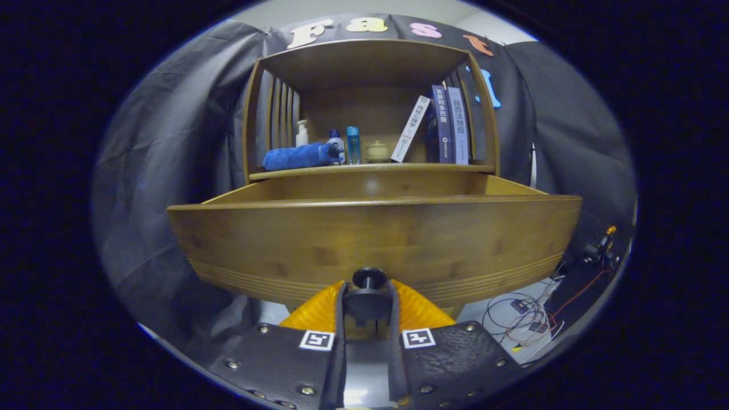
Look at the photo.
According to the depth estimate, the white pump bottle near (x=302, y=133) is 0.539 m from the camera.
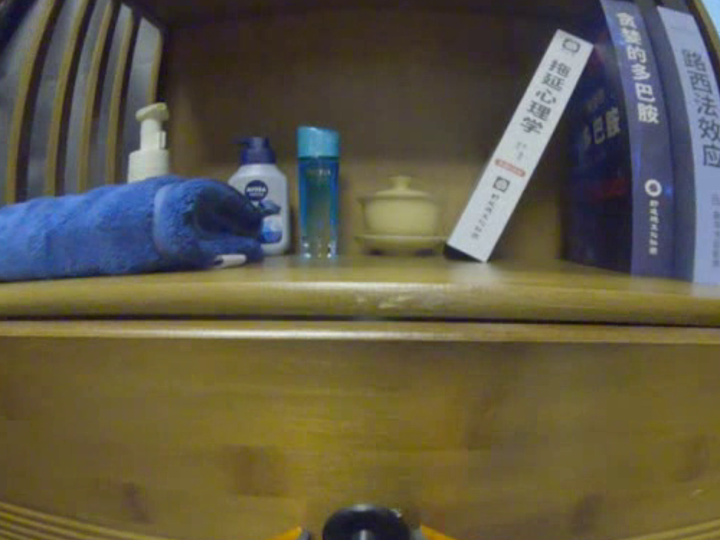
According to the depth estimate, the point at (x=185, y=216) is 0.242 m from the camera.
